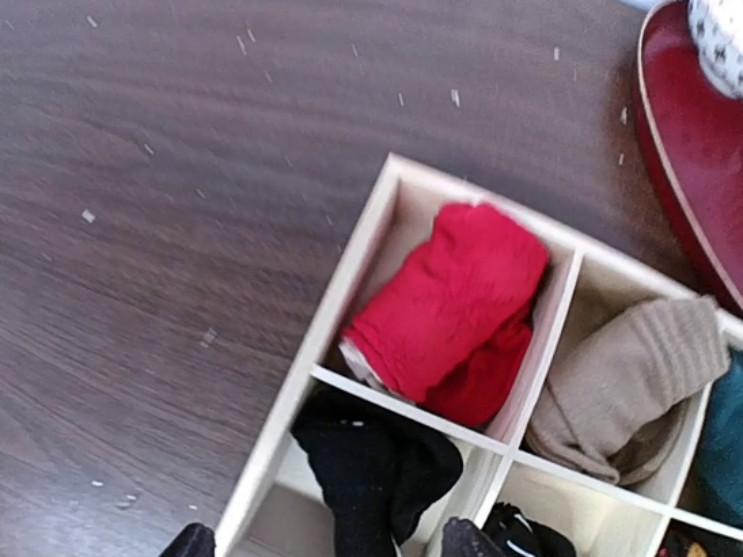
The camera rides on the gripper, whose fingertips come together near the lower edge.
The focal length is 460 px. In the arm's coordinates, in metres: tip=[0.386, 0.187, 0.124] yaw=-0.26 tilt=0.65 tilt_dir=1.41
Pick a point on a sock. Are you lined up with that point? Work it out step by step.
Sock: pixel (349, 446)
Spot straight below the gripper: (344, 492)
Error right in the image ≈ 0.003 m
Error up in the image ≈ 0.017 m
Image right, in the arm's axes = (cos(yaw), sin(yaw)) = (cos(-0.26), sin(-0.26)) = (0.966, -0.257)
Image up, in the arm's axes = (-sin(yaw), cos(yaw)) = (0.257, 0.966)
Move = error right × image right + error up × image up = 0.003 × (0.966, -0.257) + 0.017 × (0.257, 0.966) = (0.007, 0.016) m
New position = tip + move = (0.386, 0.187) + (0.007, 0.016) = (0.393, 0.203) m
Length of the move = √(0.007² + 0.016²) = 0.017 m
Lined up (within 0.02 m)? 0.017 < 0.02, so yes
